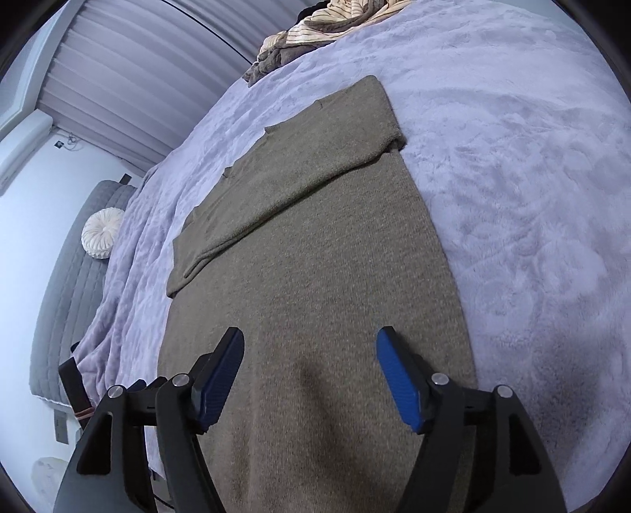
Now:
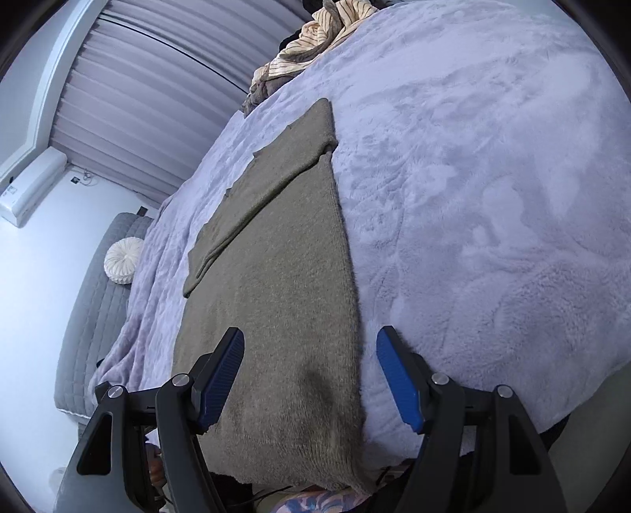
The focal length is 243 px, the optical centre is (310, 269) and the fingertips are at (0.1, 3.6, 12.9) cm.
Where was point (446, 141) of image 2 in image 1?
[590, 213]
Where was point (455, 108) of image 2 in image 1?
[592, 167]
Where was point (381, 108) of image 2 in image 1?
[477, 114]
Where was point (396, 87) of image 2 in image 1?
[495, 93]
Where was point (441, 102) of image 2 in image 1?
[570, 145]
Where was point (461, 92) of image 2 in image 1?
[589, 143]
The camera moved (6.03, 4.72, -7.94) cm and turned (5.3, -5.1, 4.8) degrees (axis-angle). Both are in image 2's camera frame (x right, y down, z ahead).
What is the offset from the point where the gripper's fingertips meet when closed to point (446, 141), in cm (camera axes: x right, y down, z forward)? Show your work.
Match in image 1: (590, 213)
Lens distortion: too large to triangulate
Depth by eye ≈ 12.8 cm
Right of the camera ≈ 9.1 cm
Down from the camera ≈ -8.6 cm
Offset = (right, down, depth) - fingertips = (9.1, -8.6, 12.8) - (0.1, 3.6, 12.9) = (9.0, -12.2, -0.1) cm
If I closed now, would that point be between the fingertips? no
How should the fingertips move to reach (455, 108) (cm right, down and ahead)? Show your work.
Match in image 1: (592, 167)
Lens distortion: too large to triangulate
Depth by eye ≈ 12.7 cm
Right of the camera ≈ 10.8 cm
Down from the camera ≈ -12.0 cm
Offset = (right, down, depth) - fingertips = (10.8, -12.0, 12.7) - (0.1, 3.6, 12.9) = (10.7, -15.6, -0.2) cm
If I closed now, would that point be between the fingertips? no
